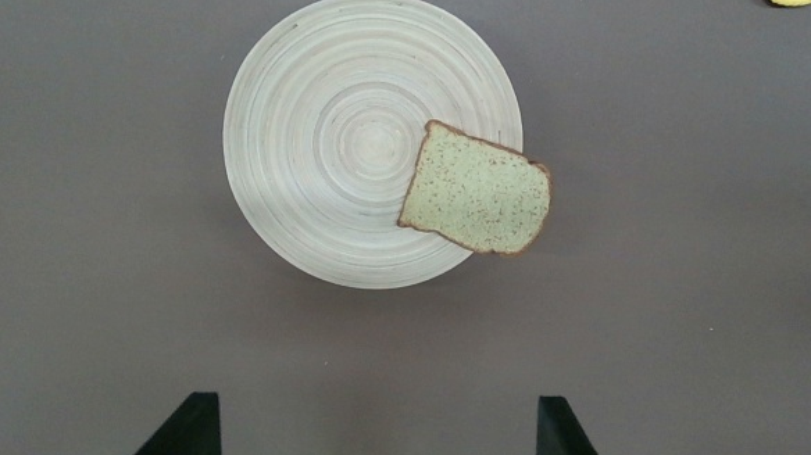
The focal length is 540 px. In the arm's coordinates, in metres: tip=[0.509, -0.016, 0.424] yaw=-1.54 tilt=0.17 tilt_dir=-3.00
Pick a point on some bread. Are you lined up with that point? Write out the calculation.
Bread: pixel (477, 193)
Going straight down, the gripper lands at: (397, 161)
Gap right in the image ≈ 0.080 m
Gap up in the image ≈ -0.028 m
Image right, in the arm's axes = (cos(yaw), sin(yaw)) = (cos(-1.54), sin(-1.54)) = (0.031, -1.000)
Image up, in the arm's axes = (-sin(yaw), cos(yaw)) = (1.000, 0.031)
Move = gap right × image right + gap up × image up = 0.080 × (0.031, -1.000) + (-0.028) × (1.000, 0.031) = (-0.026, -0.081) m
Target = tip + move = (0.509, -0.016) + (-0.026, -0.081) = (0.483, -0.097) m
Length of the move = √((-0.026)² + (-0.081)²) = 0.085 m
Lined up (within 0.02 m)? 0.085 ≥ 0.02, so no
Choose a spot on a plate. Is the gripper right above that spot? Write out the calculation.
Plate: pixel (335, 96)
Going straight down, the gripper lands at: (397, 161)
Gap right in the image ≈ -0.062 m
Gap up in the image ≈ 0.070 m
Image right, in the arm's axes = (cos(yaw), sin(yaw)) = (cos(-1.54), sin(-1.54)) = (0.031, -1.000)
Image up, in the arm's axes = (-sin(yaw), cos(yaw)) = (1.000, 0.031)
Move = gap right × image right + gap up × image up = -0.062 × (0.031, -1.000) + 0.070 × (1.000, 0.031) = (0.068, 0.064) m
Target = tip + move = (0.509, -0.016) + (0.068, 0.064) = (0.577, 0.048) m
Length of the move = √(0.068² + 0.064²) = 0.093 m
Lined up (within 0.02 m)? 0.093 ≥ 0.02, so no
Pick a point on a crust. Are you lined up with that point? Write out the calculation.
Crust: pixel (433, 121)
Going straight down, the gripper lands at: (397, 161)
Gap right in the image ≈ 0.039 m
Gap up in the image ≈ 0.043 m
Image right, in the arm's axes = (cos(yaw), sin(yaw)) = (cos(-1.54), sin(-1.54)) = (0.031, -1.000)
Image up, in the arm's axes = (-sin(yaw), cos(yaw)) = (1.000, 0.031)
Move = gap right × image right + gap up × image up = 0.039 × (0.031, -1.000) + 0.043 × (1.000, 0.031) = (0.044, -0.038) m
Target = tip + move = (0.509, -0.016) + (0.044, -0.038) = (0.553, -0.054) m
Length of the move = √(0.044² + (-0.038)²) = 0.058 m
Lined up (within 0.02 m)? 0.058 ≥ 0.02, so no
